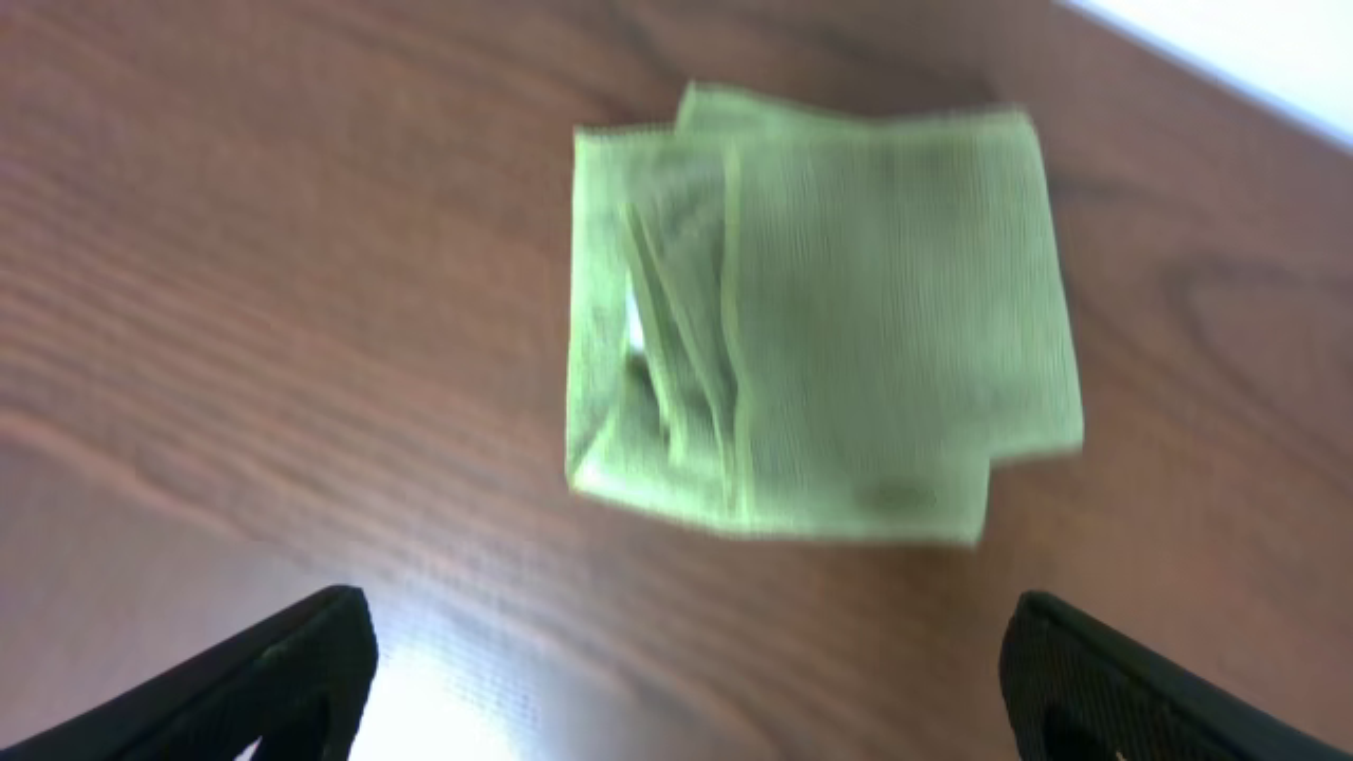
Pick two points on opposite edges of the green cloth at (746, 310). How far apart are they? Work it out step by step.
Physical size ~ 17.8 cm
Edges: (574, 305), (1067, 322)
Apparent size = sqrt((1067 - 574)**2 + (322 - 305)**2) = 493 px
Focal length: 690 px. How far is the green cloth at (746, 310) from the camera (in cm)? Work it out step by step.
Distance = focal length * physical size / apparent size = 690 * 17.8 / 493 = 24.9 cm
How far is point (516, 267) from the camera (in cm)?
27.2
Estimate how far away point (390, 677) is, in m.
0.256
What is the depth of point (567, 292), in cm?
27.4
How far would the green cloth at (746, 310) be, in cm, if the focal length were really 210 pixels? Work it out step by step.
Distance = focal length * physical size / apparent size = 210 * 17.8 / 493 = 7.6 cm
